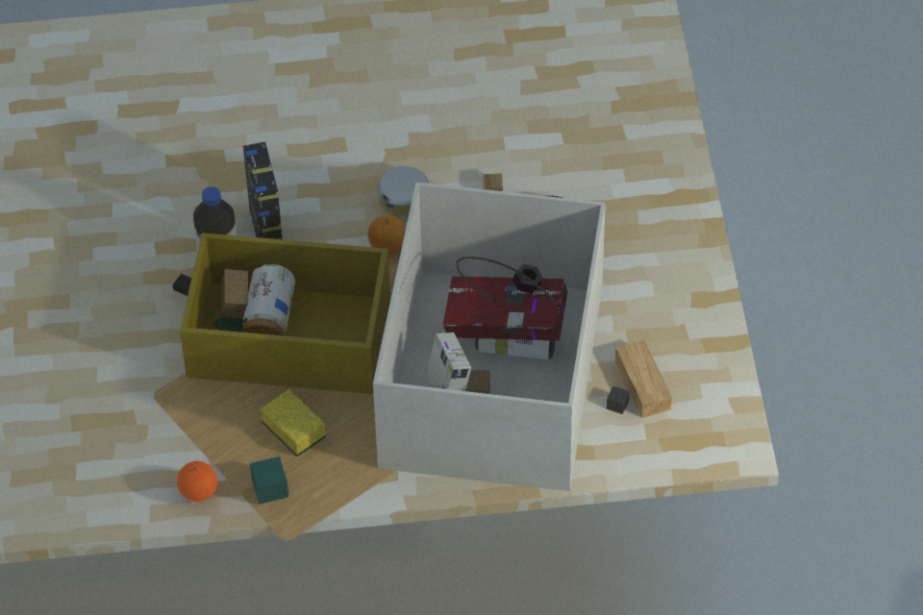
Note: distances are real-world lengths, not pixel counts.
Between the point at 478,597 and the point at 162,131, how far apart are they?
1020 millimetres

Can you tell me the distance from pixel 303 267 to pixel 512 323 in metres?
0.372

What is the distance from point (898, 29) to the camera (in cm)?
639.2

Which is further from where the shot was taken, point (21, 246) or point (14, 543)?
point (21, 246)

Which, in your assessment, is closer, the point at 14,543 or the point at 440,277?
the point at 14,543

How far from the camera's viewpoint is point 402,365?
4.932m

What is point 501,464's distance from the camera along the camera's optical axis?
476.0cm

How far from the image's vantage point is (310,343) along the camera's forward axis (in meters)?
4.823

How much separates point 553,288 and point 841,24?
175.3cm

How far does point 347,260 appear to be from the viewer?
16.268 feet

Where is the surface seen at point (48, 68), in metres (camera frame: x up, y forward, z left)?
(0.411, 5.348, 0.711)

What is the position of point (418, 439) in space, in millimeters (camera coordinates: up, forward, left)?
(-202, 4742, 65)

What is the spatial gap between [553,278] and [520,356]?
0.165 metres

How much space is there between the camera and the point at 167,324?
500.0cm

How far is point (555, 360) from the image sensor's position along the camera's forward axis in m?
4.940

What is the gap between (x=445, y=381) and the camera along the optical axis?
4.778 meters
